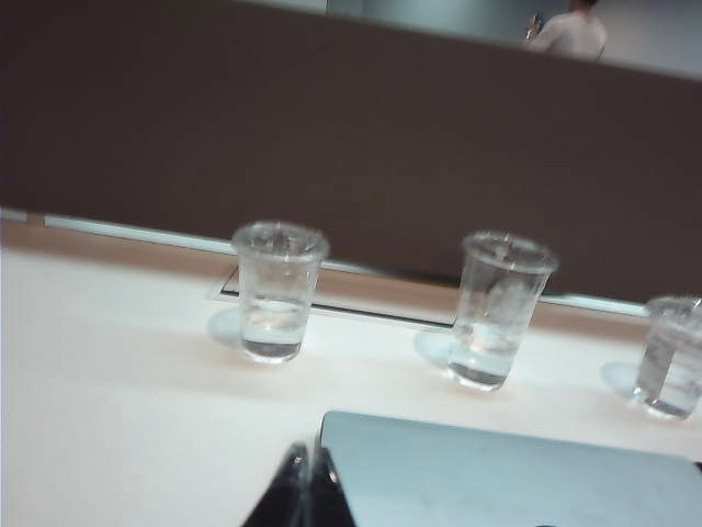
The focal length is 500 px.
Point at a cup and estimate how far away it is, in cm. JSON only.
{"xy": [281, 255], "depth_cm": 46.1}
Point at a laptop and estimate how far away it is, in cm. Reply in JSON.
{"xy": [408, 472], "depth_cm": 37.3}
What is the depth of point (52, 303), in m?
0.555
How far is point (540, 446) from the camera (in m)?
0.427
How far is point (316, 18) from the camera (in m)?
0.623
